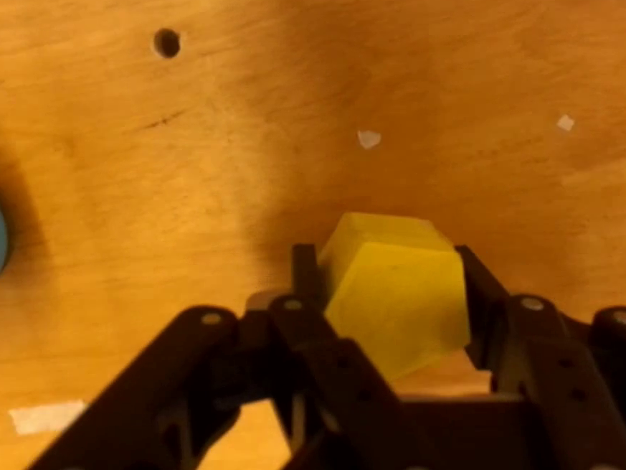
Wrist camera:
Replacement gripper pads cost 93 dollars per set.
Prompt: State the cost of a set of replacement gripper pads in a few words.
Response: 93 dollars per set

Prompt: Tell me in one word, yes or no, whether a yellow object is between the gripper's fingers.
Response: Yes

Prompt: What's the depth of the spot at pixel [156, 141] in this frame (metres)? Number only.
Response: 0.19

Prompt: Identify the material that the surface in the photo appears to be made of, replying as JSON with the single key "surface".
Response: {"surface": "wood"}

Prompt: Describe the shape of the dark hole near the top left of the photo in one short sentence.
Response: The hole is round.

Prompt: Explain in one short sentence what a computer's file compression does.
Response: File compression reduces the amount of storage space that a file takes up.

